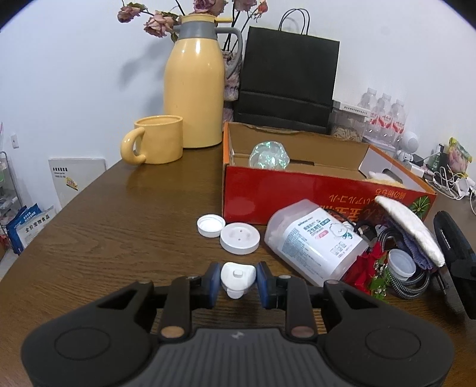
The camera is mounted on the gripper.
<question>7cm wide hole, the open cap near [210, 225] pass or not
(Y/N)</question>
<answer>Y</answer>
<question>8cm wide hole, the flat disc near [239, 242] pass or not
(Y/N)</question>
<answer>Y</answer>
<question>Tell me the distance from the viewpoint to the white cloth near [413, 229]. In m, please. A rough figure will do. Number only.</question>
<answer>0.18</answer>
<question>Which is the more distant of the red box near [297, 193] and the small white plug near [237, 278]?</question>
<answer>red box</answer>
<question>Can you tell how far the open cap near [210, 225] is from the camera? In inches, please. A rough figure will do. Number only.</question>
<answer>9</answer>
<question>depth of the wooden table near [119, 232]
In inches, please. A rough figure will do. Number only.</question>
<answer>9</answer>
